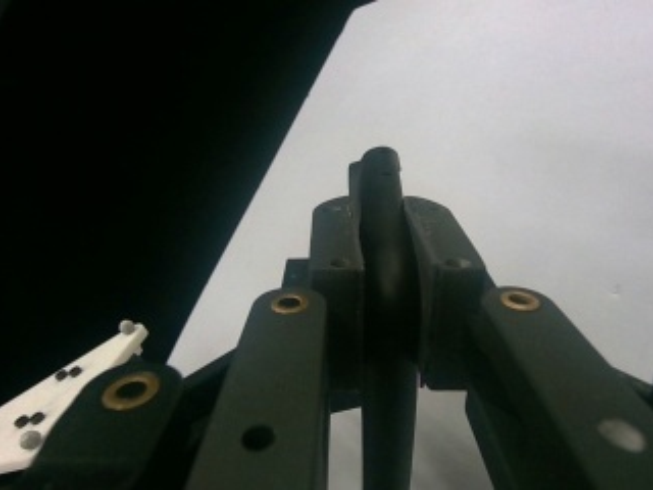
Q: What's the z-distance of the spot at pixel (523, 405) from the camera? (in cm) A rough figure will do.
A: 6
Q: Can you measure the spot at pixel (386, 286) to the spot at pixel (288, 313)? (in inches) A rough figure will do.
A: 1
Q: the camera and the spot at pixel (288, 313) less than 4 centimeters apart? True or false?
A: False.
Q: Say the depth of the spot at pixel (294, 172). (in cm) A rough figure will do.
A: 48
